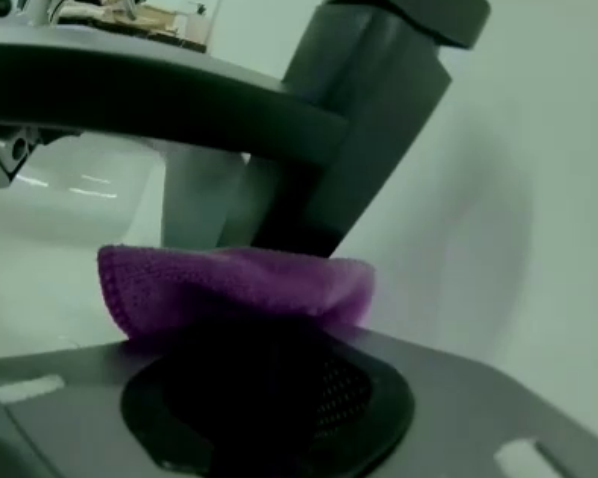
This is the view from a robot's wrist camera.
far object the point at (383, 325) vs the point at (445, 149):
point at (383, 325)
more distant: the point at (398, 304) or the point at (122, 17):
point at (122, 17)
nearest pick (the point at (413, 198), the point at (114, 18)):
point at (413, 198)
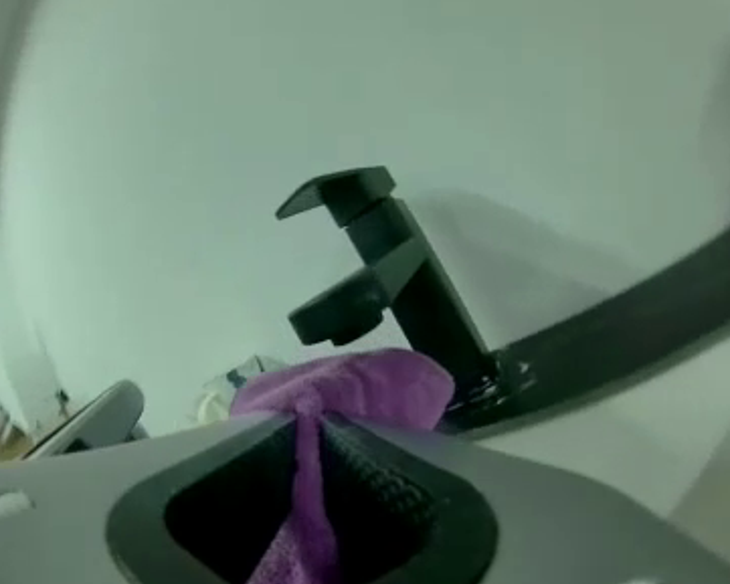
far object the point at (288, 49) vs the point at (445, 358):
point at (288, 49)
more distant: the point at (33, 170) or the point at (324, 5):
point at (33, 170)
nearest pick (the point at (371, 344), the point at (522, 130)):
point at (522, 130)
